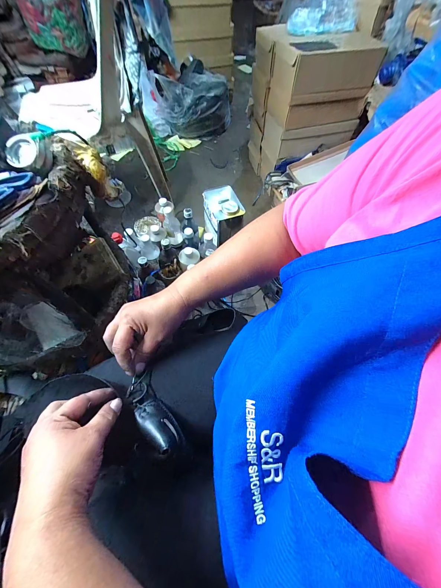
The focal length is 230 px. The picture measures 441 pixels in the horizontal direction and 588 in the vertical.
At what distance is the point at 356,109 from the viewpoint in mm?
882

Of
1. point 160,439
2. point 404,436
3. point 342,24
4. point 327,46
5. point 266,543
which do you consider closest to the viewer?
point 404,436

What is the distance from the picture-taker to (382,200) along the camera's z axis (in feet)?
0.563

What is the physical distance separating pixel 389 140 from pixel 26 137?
46.0cm

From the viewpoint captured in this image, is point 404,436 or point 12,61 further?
point 12,61

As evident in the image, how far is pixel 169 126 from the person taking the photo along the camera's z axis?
1300mm

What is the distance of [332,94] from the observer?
0.826 metres

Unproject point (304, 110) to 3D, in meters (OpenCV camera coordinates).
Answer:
(0.301, -0.658, 0.837)

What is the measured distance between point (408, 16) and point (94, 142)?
3.327ft

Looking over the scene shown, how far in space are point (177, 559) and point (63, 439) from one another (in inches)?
6.16

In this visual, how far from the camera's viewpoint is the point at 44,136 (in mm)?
383

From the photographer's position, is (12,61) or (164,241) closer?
(164,241)

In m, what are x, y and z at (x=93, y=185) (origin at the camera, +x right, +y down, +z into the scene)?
(-0.232, -0.199, 0.427)

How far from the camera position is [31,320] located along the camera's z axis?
0.455m

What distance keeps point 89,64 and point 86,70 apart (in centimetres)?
4.8

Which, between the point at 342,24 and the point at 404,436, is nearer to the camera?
the point at 404,436

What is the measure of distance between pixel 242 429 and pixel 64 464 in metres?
0.146

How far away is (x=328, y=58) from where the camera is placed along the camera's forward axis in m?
0.727

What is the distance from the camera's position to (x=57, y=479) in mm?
177

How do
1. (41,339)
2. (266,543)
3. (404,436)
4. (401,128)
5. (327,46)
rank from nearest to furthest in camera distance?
(404,436)
(266,543)
(401,128)
(41,339)
(327,46)

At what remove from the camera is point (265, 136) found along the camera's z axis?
1.031 metres

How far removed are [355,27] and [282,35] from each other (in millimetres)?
248

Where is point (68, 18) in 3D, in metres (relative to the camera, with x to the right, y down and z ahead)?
(-0.678, -1.228, 1.043)
